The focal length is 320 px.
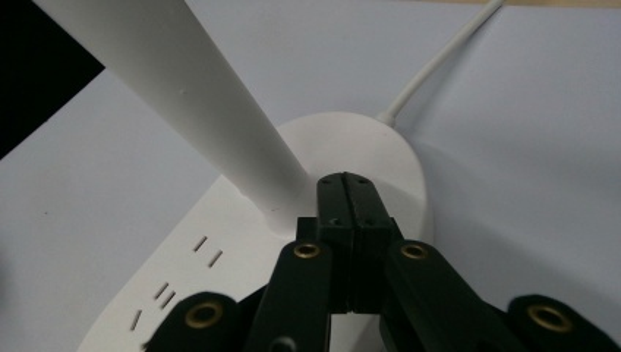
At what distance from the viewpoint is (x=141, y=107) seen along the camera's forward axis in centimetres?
30.4

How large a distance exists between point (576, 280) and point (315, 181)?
3.73 inches

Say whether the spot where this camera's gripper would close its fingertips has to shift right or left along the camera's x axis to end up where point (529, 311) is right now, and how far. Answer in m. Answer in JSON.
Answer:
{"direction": "right", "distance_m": 0.029}

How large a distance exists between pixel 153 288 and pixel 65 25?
10.8 cm

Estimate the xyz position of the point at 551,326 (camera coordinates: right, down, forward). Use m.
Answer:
(0.039, 0.024, 0.051)

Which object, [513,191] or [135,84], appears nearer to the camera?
[135,84]

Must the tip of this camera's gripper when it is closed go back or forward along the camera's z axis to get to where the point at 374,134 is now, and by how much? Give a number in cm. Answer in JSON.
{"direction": "forward", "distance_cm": 2.0}

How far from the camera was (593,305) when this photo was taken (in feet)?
0.324

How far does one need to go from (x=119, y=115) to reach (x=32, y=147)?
0.135 metres

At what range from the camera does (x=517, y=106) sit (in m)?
0.146

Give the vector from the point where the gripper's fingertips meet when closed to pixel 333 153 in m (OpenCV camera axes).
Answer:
(0.001, -0.016, 0.023)

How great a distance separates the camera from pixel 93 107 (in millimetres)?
353

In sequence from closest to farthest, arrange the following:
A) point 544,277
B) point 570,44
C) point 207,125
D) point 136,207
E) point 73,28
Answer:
point 73,28 < point 207,125 < point 544,277 < point 570,44 < point 136,207

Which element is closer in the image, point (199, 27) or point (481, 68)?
point (199, 27)

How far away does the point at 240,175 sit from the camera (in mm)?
98

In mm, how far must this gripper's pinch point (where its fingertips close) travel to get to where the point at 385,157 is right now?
27

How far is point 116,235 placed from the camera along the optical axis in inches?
8.42

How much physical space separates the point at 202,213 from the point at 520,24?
0.194 m

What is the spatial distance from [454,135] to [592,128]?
0.051 m

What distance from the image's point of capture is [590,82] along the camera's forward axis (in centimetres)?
13.9

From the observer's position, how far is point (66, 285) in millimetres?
207

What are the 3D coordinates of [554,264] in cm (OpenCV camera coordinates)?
(8.4, 3.1, 10.8)

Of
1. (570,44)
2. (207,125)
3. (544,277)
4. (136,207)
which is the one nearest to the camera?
(207,125)

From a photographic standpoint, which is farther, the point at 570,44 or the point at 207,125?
the point at 570,44

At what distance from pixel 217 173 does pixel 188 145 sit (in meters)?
0.049

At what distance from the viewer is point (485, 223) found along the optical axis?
0.409ft

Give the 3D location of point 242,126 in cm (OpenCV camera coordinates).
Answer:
(-1.8, -1.3, 8.6)
